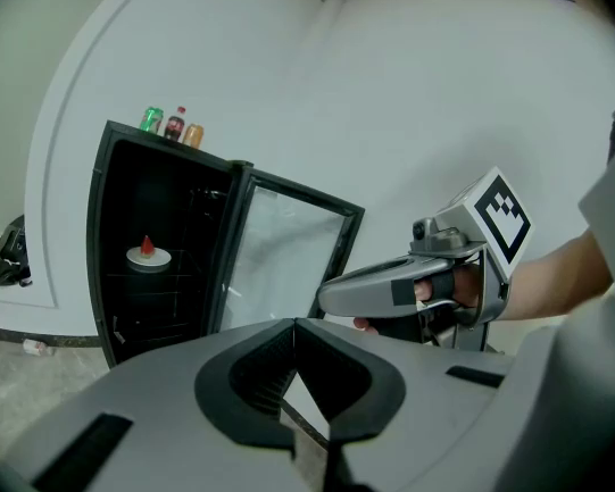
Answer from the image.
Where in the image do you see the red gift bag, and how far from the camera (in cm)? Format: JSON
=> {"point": null, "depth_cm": null}
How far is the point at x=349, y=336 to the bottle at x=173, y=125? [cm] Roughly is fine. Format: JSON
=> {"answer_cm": 73}
